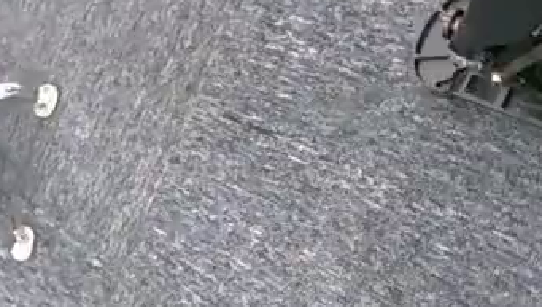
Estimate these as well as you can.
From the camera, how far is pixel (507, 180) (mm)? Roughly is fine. 659 mm
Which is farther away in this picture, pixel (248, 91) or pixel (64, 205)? pixel (64, 205)
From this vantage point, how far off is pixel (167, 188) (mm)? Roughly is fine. 894 mm
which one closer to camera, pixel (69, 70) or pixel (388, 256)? pixel (388, 256)
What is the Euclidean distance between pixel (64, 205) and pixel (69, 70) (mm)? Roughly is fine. 210 mm
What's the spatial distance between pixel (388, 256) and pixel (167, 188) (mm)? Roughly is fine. 325 mm
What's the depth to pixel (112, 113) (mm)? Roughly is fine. 982 mm
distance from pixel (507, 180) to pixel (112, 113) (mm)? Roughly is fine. 561 mm
